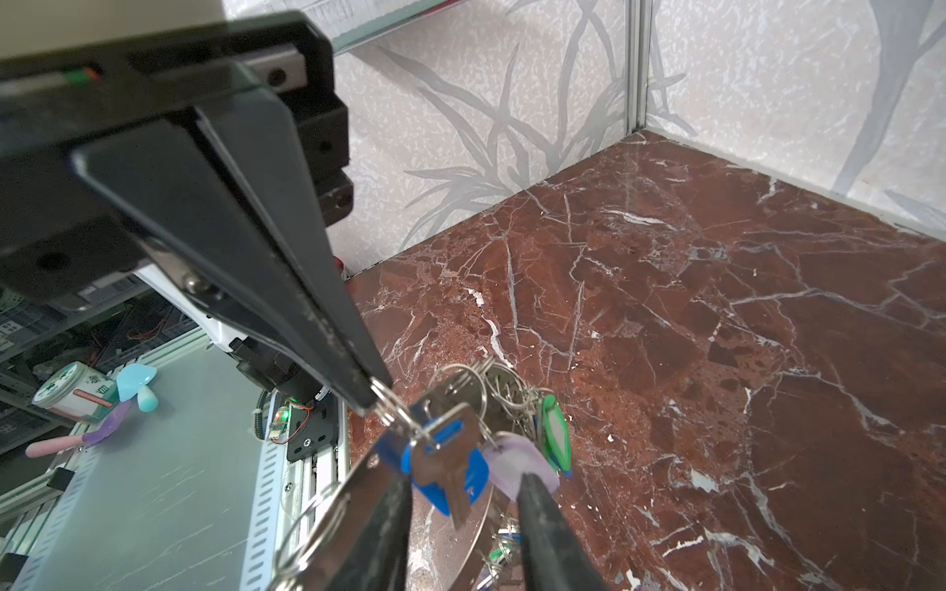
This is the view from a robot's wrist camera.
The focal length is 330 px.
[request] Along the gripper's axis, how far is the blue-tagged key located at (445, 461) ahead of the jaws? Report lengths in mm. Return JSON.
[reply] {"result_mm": 10}
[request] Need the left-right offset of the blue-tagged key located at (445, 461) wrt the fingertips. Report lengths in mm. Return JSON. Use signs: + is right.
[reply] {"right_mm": -4}
